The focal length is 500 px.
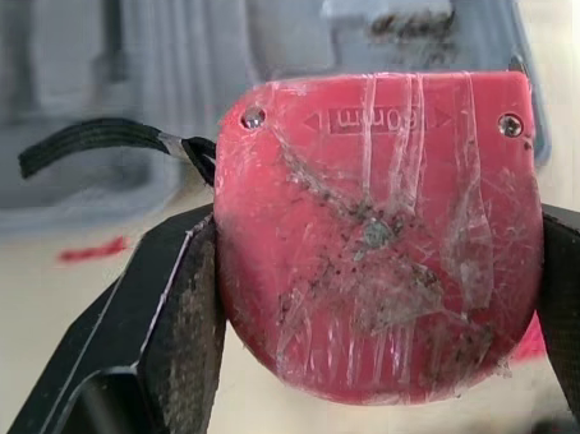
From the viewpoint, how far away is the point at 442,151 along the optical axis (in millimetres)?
84

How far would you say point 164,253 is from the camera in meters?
0.08

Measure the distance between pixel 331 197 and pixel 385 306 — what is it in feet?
0.07

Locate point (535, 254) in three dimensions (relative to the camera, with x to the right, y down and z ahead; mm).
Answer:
(42, 6, 83)

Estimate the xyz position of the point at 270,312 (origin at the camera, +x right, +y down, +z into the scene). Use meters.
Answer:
(-0.003, 0.016, 0.085)

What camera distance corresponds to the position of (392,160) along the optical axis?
8.5cm

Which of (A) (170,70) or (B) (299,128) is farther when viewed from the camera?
(A) (170,70)

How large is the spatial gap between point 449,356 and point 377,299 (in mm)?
15

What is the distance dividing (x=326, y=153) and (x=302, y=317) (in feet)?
0.09

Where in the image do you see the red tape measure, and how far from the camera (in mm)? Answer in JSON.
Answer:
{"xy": [378, 225], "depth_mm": 83}

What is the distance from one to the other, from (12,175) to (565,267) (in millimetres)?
152

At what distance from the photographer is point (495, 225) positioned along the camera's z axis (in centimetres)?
8.2

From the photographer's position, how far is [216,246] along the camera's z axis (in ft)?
0.30

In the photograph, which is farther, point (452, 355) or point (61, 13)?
point (61, 13)

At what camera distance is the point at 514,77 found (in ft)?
0.28

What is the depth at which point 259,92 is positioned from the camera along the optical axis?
0.300 feet

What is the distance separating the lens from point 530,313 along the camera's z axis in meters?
0.08
